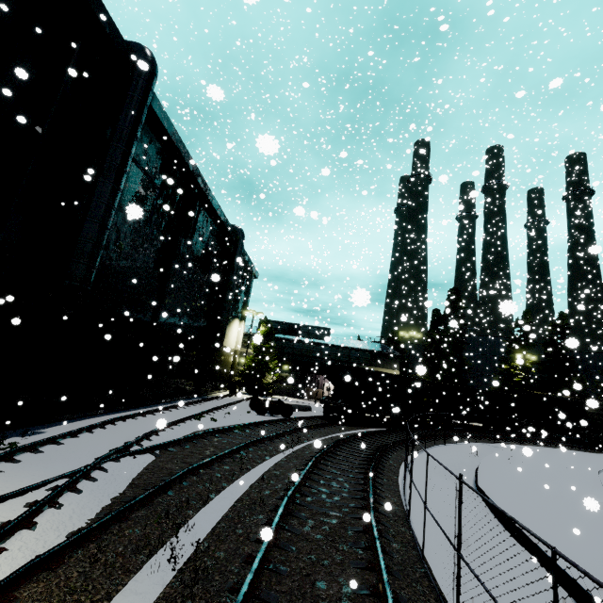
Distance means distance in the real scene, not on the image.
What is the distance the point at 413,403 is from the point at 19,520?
28.3 m

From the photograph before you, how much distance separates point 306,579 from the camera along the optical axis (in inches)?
195

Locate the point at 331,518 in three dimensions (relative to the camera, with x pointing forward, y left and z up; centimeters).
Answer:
(725, -71, -522)

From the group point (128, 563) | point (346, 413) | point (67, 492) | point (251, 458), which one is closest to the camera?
point (128, 563)

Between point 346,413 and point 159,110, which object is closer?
point 159,110

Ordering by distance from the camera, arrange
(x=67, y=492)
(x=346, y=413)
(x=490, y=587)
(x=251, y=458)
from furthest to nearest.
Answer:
(x=346, y=413) > (x=251, y=458) > (x=67, y=492) > (x=490, y=587)

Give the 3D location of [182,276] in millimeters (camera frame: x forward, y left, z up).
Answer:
(22328, 8827, 1849)

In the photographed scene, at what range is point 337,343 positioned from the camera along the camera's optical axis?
43.2 metres

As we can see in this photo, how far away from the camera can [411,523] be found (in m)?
7.96

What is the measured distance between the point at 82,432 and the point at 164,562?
7.69 metres

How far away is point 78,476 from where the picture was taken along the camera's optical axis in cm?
686

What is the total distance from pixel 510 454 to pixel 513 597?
60.4ft

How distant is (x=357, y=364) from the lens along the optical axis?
40.5m

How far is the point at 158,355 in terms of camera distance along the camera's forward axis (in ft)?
67.2

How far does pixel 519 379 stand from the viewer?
1558 inches

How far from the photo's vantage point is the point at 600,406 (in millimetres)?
32094

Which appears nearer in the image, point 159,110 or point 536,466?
point 159,110

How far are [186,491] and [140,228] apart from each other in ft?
46.7

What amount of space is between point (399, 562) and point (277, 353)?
3596 centimetres

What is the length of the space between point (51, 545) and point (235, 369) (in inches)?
1332

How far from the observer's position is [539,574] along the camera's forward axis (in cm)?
650

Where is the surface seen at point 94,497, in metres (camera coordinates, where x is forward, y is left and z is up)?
(6.42, 4.41, -4.18)

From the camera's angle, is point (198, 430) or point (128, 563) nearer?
point (128, 563)
